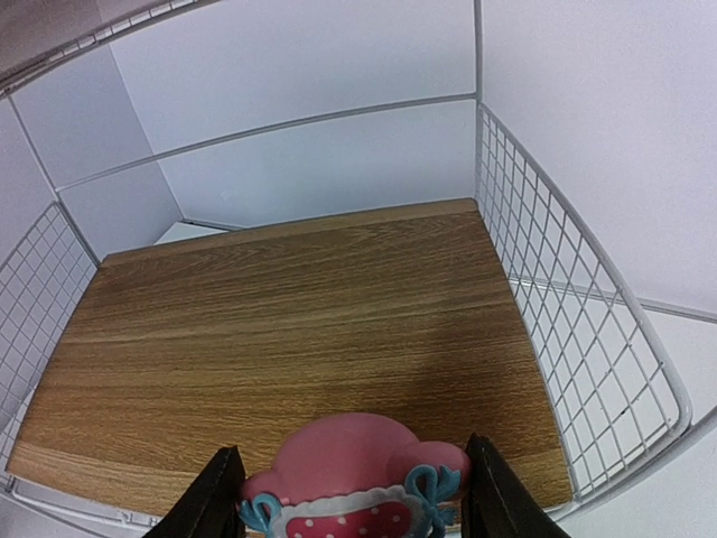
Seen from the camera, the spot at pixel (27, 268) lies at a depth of 19.0 inches.
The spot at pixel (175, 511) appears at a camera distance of 2.4 inches.
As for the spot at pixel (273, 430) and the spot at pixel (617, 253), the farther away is the spot at pixel (617, 253).
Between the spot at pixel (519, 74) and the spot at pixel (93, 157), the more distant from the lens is the spot at pixel (93, 157).
